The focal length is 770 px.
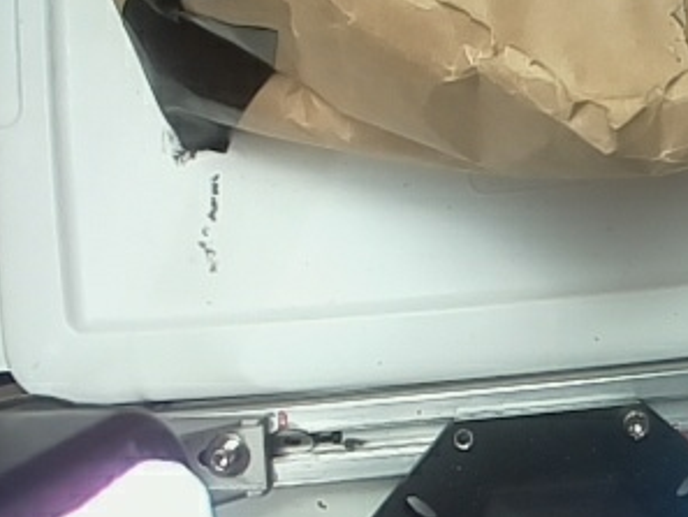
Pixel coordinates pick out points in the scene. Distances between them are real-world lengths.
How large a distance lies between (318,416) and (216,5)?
6.17 inches

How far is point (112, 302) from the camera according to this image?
30.0 cm

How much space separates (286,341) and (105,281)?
0.237 feet

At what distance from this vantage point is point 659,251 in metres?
0.263

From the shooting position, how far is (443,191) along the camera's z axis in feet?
0.907

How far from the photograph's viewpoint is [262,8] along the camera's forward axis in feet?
0.576

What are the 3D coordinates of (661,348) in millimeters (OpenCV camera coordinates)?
(112, 33, 264)

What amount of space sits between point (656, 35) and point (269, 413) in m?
0.198

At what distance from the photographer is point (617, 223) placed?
0.870 feet

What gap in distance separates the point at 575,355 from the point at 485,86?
0.470 ft

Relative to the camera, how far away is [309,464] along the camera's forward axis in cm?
28.6

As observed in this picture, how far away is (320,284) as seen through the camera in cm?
28.6

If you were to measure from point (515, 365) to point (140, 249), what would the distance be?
14.5cm

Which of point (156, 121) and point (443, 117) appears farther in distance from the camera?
point (156, 121)

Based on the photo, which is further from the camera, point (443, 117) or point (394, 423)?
point (394, 423)

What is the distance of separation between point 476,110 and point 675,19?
141 millimetres

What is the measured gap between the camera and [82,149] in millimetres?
301

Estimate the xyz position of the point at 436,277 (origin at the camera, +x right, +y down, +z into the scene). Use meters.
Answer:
(0.033, 0.007, 0.278)

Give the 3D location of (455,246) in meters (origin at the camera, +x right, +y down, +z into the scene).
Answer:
(0.040, -0.004, 0.276)

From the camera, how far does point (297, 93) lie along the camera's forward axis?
0.216 meters
